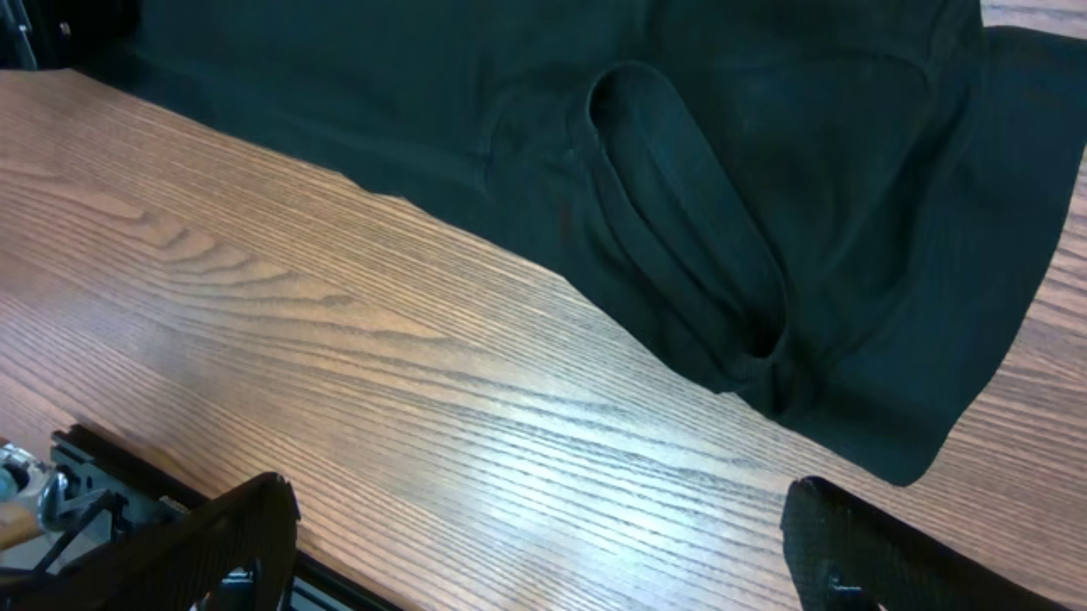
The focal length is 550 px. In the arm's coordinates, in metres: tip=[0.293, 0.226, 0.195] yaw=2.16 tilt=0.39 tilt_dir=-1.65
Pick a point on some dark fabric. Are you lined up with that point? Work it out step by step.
Dark fabric: pixel (778, 167)
Where the gripper would land: (660, 299)
Error right in the image: about 0.052 m
Error up in the image: about 0.067 m
Image right, in the arm's axes = (cos(yaw), sin(yaw)) = (cos(2.16), sin(2.16)) = (-0.556, 0.831)
Image up, in the arm's axes = (-sin(yaw), cos(yaw)) = (-0.831, -0.556)
Move = error right * image right + error up * image up = 0.052 * (-0.556, 0.831) + 0.067 * (-0.831, -0.556) = (-0.085, 0.006) m
New position = tip + move = (0.293, 0.226) + (-0.085, 0.006) = (0.208, 0.232) m
Length of the move = sqrt((-0.085)^2 + 0.006^2) = 0.085 m
Lined up (within 0.02 m)? 0.085 >= 0.02, so no
